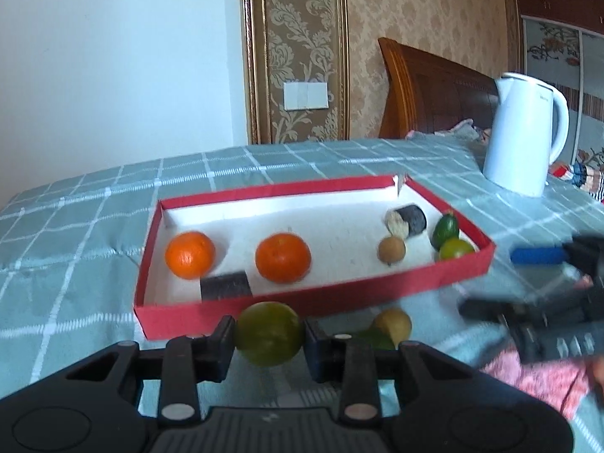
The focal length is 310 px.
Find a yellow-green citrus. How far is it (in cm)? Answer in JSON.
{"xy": [269, 338], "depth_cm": 12.6}
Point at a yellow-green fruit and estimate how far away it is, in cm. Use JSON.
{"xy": [456, 248], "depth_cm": 24.8}
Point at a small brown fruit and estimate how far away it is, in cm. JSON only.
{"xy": [391, 250], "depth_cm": 27.0}
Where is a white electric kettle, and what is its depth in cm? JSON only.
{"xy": [523, 132], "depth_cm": 40.9}
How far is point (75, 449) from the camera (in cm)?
4.1
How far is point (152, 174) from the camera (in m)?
0.546
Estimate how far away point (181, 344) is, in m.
0.095
